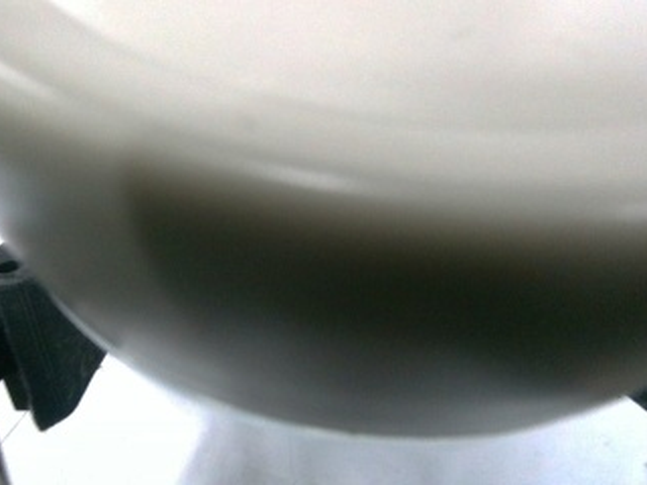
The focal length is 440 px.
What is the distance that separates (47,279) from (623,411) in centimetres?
19.3

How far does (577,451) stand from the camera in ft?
0.519

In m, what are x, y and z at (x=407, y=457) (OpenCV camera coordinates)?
(0.028, 0.072, 0.147)

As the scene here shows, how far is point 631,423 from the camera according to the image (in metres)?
0.165

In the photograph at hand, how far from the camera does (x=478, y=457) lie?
0.497 ft

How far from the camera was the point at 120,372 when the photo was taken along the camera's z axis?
0.157 metres

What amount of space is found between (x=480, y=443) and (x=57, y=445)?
0.474 feet

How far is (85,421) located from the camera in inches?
5.81

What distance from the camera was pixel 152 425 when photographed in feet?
0.488

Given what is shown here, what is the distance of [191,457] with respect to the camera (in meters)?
0.145

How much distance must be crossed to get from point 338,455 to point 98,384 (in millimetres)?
89

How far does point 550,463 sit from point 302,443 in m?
0.087

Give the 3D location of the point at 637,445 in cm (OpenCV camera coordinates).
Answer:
(11.2, 7.3, 16.1)

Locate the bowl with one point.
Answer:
[360,203]

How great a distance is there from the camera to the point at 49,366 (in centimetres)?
7.1
